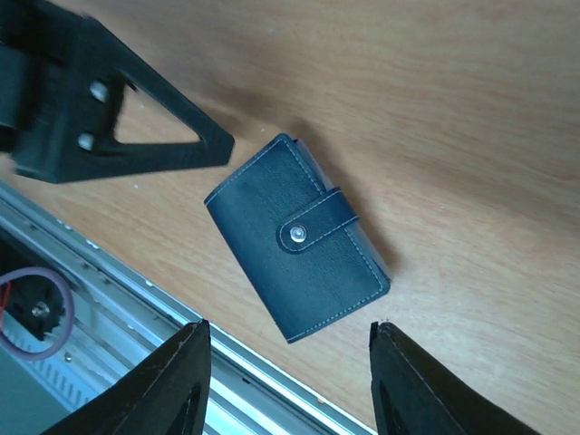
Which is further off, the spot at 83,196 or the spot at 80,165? The spot at 83,196
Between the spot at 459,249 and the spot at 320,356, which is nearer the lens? The spot at 459,249
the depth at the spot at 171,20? About 24.6 centimetres
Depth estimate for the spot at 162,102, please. About 15.5 centimetres
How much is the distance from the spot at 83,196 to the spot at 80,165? About 18.2 centimetres
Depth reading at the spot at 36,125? About 13.3 centimetres
